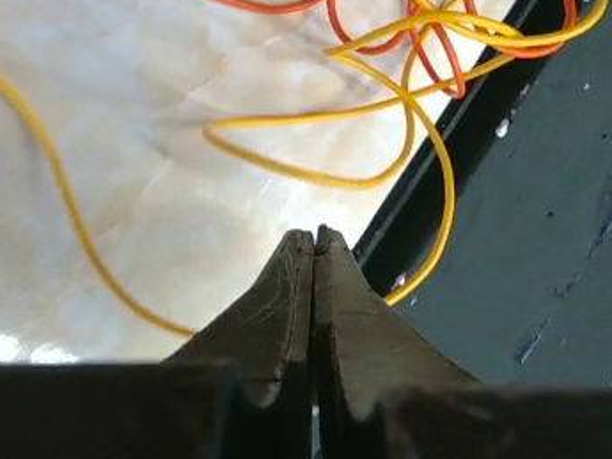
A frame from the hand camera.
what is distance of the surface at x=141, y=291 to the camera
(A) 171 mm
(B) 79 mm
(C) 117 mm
A
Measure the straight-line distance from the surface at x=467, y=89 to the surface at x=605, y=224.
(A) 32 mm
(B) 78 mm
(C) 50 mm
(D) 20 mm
B
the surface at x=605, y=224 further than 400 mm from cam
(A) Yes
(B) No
B
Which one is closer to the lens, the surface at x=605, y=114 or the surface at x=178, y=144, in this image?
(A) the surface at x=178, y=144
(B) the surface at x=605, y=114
A
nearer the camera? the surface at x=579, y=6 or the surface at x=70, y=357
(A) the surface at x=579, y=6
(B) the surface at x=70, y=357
B
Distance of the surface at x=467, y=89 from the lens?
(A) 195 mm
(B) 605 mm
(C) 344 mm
A
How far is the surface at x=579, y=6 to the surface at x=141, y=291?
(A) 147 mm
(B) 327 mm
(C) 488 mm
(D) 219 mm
A
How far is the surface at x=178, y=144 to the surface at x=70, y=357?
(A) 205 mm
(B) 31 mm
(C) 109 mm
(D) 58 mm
D
